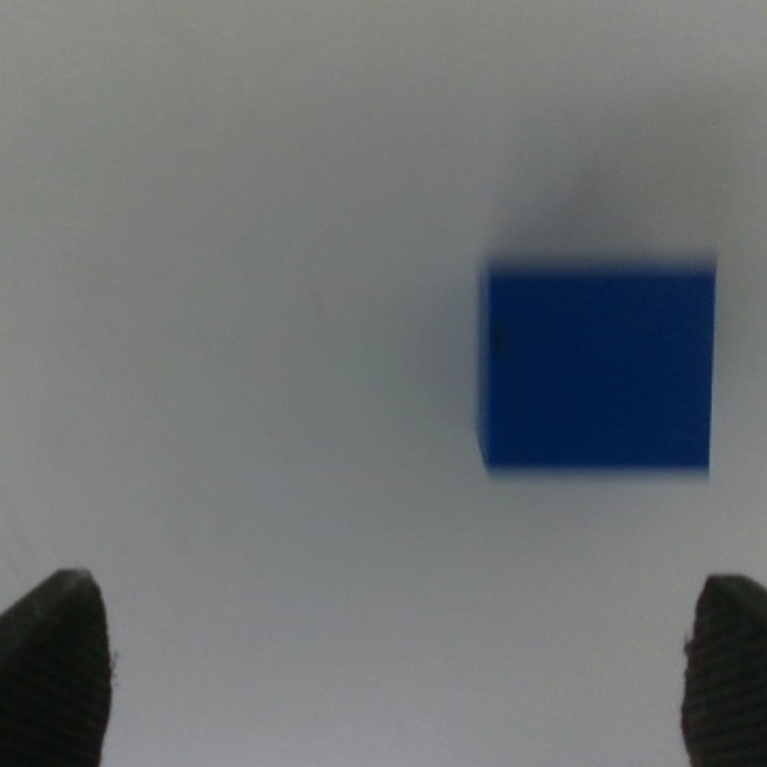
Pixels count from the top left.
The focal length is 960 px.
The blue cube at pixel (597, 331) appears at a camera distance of 21.3 centimetres.
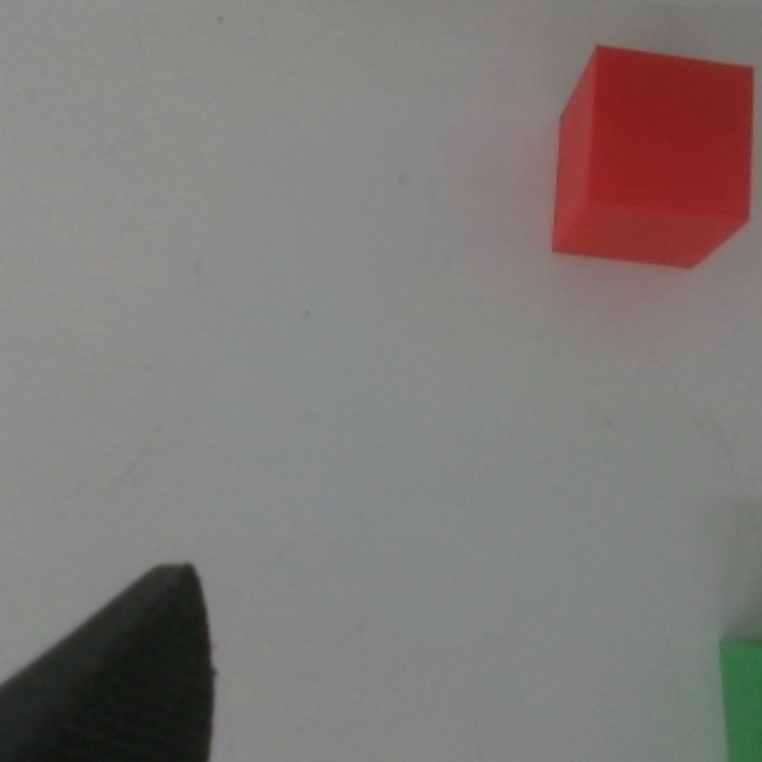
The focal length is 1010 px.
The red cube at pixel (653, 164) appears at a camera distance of 30.3 centimetres.
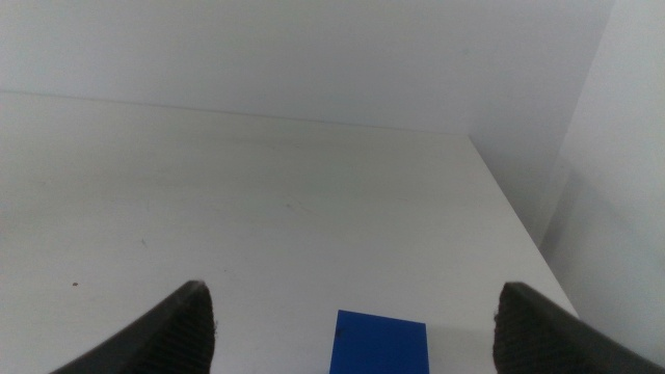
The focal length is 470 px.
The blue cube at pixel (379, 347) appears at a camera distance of 25.0 centimetres.
